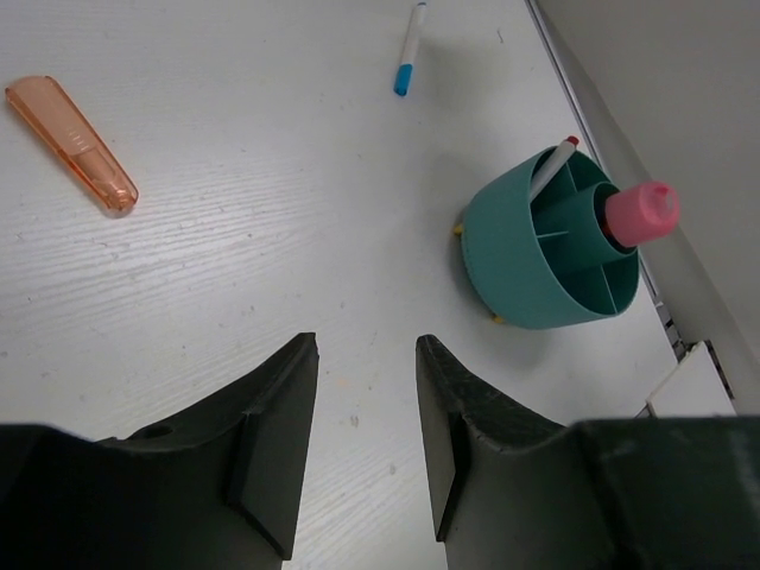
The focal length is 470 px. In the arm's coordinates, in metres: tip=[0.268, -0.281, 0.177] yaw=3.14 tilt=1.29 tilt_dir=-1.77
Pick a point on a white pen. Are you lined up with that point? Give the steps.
White pen: pixel (401, 71)
Where the gripper would land if it went straight down: (223, 396)
Gap right in the image ≈ 0.130 m
Gap up in the image ≈ 0.306 m
Image right, in the arm's axes = (cos(yaw), sin(yaw)) = (cos(3.14), sin(3.14)) = (-1.000, 0.002)
Image up, in the arm's axes = (-sin(yaw), cos(yaw)) = (-0.002, -1.000)
Move = gap right * image right + gap up * image up = 0.130 * (-1.000, 0.002) + 0.306 * (-0.002, -1.000) = (-0.131, -0.306) m
Target = tip + move = (0.268, -0.281) + (-0.131, -0.306) = (0.137, -0.587) m
Distance to move = sqrt((-0.131)^2 + (-0.306)^2) = 0.333 m
Lined up (within 0.02 m)? 0.333 >= 0.02, so no
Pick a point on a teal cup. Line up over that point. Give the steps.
Teal cup: pixel (544, 267)
Where the gripper would land if it went straight down: (223, 396)
Gap right in the image ≈ 0.198 m
Gap up in the image ≈ 0.093 m
Image right, in the arm's axes = (cos(yaw), sin(yaw)) = (cos(3.14), sin(3.14)) = (-1.000, 0.002)
Image up, in the arm's axes = (-sin(yaw), cos(yaw)) = (-0.002, -1.000)
Move = gap right * image right + gap up * image up = 0.198 * (-1.000, 0.002) + 0.093 * (-0.002, -1.000) = (-0.198, -0.093) m
Target = tip + move = (0.268, -0.281) + (-0.198, -0.093) = (0.070, -0.374) m
Distance to move = sqrt((-0.198)^2 + (-0.093)^2) = 0.219 m
Lined up before the move (within 0.02 m)? 0.219 >= 0.02, so no
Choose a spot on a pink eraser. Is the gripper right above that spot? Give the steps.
Pink eraser: pixel (643, 213)
Where the gripper would land if it went straight down: (223, 396)
Gap right in the image ≈ 0.238 m
Gap up in the image ≈ 0.124 m
Image right, in the arm's axes = (cos(yaw), sin(yaw)) = (cos(3.14), sin(3.14)) = (-1.000, 0.002)
Image up, in the arm's axes = (-sin(yaw), cos(yaw)) = (-0.002, -1.000)
Move = gap right * image right + gap up * image up = 0.238 * (-1.000, 0.002) + 0.124 * (-0.002, -1.000) = (-0.238, -0.124) m
Target = tip + move = (0.268, -0.281) + (-0.238, -0.124) = (0.030, -0.405) m
Distance to move = sqrt((-0.238)^2 + (-0.124)^2) = 0.268 m
Lined up (within 0.02 m)? 0.268 >= 0.02, so no
